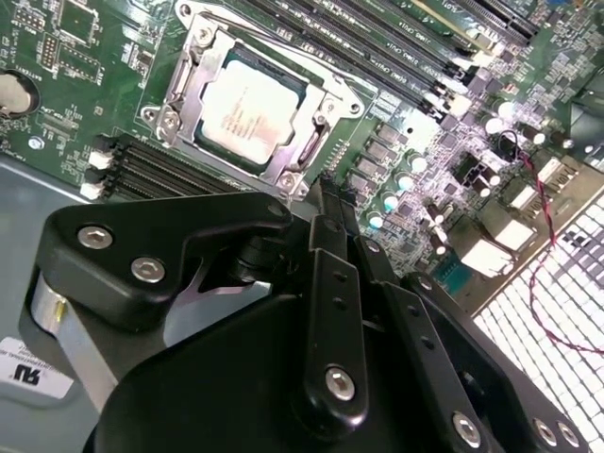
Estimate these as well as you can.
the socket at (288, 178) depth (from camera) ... 21 cm
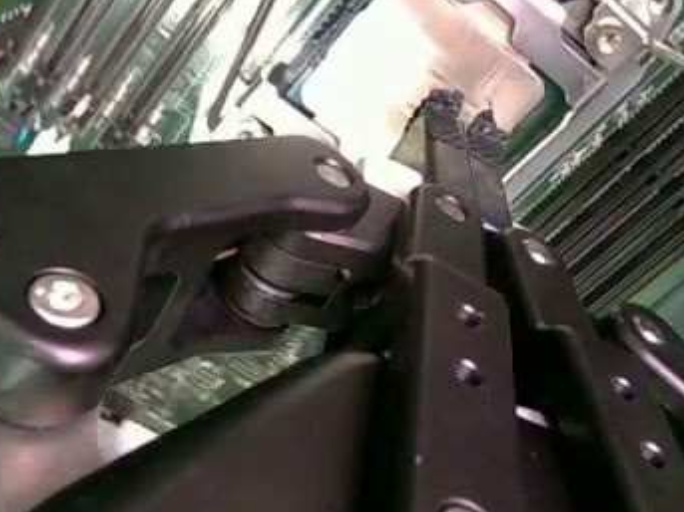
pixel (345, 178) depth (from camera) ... 12 cm
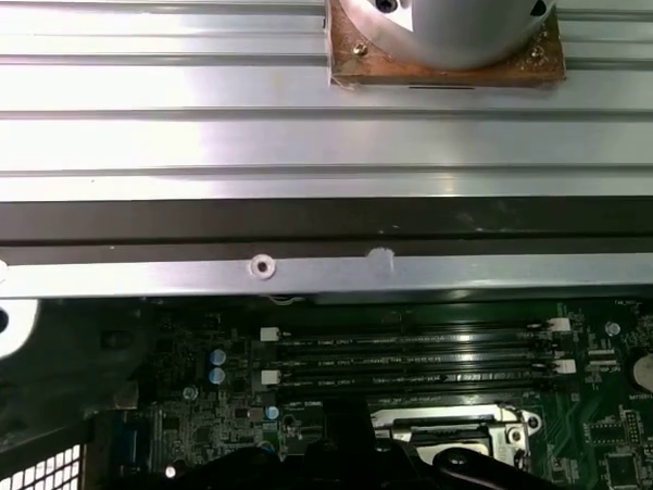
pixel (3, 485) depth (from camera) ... 13 cm
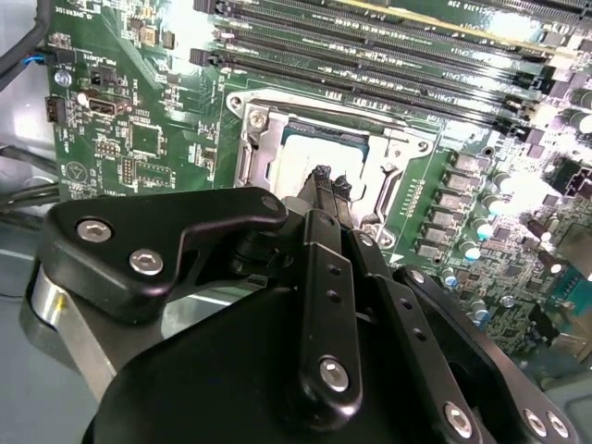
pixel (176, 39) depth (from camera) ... 17 cm
